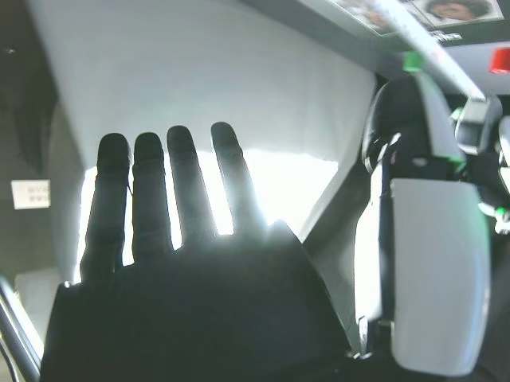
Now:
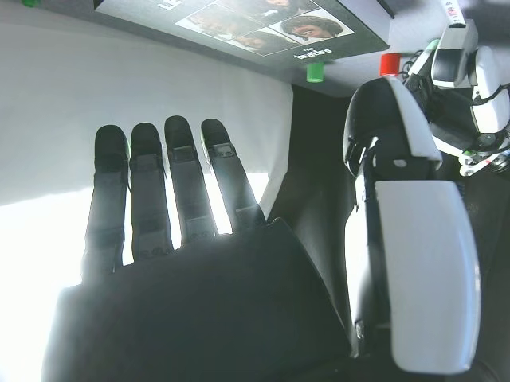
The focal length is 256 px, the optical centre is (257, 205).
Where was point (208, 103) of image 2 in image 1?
[298, 86]
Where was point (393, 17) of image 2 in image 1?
out of view
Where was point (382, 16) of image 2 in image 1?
out of view
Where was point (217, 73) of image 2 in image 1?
[311, 56]
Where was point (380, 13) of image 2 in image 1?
out of view
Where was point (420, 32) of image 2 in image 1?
out of view
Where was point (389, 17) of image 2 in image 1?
out of view
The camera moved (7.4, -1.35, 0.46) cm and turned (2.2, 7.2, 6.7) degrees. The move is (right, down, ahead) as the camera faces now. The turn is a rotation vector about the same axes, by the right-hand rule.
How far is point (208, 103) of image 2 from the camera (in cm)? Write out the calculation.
In image 1: (298, 86)
Lens distortion: small
Without the rotation = (298, 86) rotated by (-2.2, -7.2, -6.7) degrees = (252, 97)
Shift in x = 252 - 208 = 44 px
Pixels from centre = 252 - 257 = -5 px
Depth = (focal length * move right - pixels from centre * move ahead) / shift = (256 * 7.4 - (-5) * 0.46) / 44 = (1894.4 - (-2.3)) / 44 = 1896.7 / 44 = 43.1 cm
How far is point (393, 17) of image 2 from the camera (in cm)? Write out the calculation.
In image 1: out of view, so can't triangulate
Estimated depth ≈ 29.0 cm
